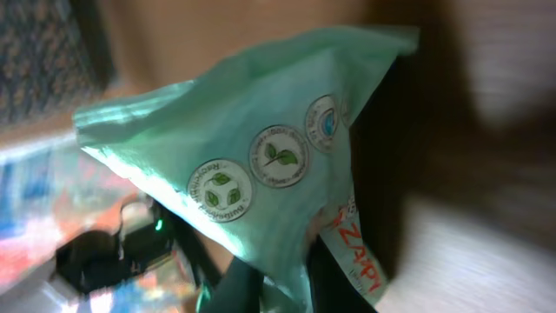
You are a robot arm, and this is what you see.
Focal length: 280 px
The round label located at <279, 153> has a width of 17 mm.
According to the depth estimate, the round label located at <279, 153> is 80 mm from the camera.
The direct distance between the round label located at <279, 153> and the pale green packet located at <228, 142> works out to 15 mm.
